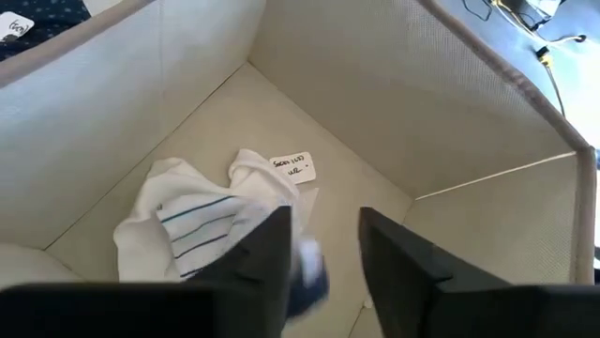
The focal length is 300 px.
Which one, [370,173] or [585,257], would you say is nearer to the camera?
[585,257]

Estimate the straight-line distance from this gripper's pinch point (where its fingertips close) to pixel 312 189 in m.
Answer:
0.250

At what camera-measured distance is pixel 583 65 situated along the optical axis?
246.1 cm

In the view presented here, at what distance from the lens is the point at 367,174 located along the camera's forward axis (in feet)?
1.285

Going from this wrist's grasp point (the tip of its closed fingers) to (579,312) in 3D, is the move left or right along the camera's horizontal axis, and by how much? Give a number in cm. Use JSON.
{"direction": "right", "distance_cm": 2.3}

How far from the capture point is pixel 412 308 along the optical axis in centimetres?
7.1

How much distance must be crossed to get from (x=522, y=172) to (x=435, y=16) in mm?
157

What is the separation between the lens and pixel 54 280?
0.221 metres

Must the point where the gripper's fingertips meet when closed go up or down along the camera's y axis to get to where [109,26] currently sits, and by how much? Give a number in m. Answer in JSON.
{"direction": "up", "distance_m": 0.081}

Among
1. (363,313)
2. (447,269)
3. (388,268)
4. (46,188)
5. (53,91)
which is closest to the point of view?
(447,269)

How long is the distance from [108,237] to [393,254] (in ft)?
0.911

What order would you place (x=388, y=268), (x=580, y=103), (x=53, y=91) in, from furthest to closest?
(x=580, y=103) > (x=53, y=91) > (x=388, y=268)

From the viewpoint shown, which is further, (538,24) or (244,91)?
(538,24)

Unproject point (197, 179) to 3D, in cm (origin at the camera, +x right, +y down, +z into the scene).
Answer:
(-9.5, 1.0, 28.5)

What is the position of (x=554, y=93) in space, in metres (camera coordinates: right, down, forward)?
(1.858, -0.548, 2.197)

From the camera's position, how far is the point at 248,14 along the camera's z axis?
0.276 meters

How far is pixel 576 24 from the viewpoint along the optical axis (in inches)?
103.42

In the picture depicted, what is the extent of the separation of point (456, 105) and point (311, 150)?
16.7 centimetres

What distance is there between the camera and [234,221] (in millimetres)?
277

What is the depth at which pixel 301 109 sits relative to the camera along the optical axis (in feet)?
1.263

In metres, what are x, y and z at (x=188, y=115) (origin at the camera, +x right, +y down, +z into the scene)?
(-0.119, -0.057, 0.329)

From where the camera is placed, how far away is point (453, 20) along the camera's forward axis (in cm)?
21.4

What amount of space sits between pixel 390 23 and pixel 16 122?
241 mm

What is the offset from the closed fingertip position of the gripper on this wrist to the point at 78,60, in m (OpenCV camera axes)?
(-0.107, -0.066, 0.024)

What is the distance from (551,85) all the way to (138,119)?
2.866 metres

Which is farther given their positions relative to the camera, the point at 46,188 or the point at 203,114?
the point at 203,114

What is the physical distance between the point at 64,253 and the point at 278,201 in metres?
0.193
